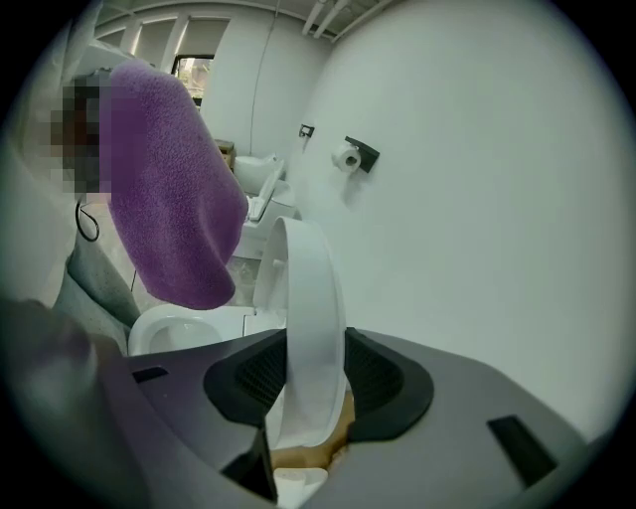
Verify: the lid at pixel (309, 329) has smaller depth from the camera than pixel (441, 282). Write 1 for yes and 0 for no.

1

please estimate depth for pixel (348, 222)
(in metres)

Roughly 0.661 metres.

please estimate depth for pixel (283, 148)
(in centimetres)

Estimated at 208.0 centimetres.

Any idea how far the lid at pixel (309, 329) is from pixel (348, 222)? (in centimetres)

I'd say 62.0 centimetres.

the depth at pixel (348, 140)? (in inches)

Roughly 21.1 inches from the viewpoint.

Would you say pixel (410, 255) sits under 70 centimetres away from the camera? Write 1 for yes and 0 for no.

1

